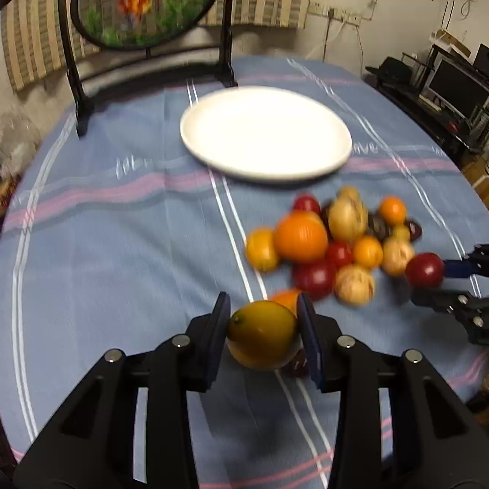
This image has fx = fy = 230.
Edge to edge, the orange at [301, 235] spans 43 mm.
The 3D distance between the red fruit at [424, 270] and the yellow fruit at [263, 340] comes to 147 mm.
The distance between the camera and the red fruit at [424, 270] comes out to 155 mm.
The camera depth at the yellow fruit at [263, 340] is 96 mm.
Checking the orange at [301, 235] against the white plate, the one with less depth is the orange.
